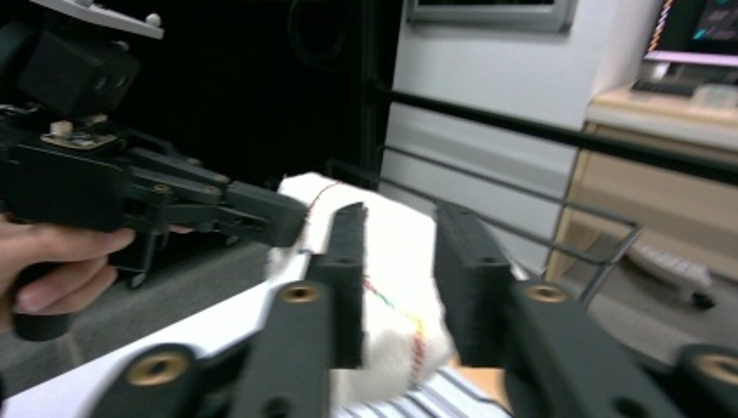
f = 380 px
The distance from the camera to point 611,194 is 1.2 meters.
Measured from the camera, the farther of point 535,33 and point 514,154 is point 514,154.
Depth-wise, of point 110,349 and point 665,133, the nearer is point 665,133.
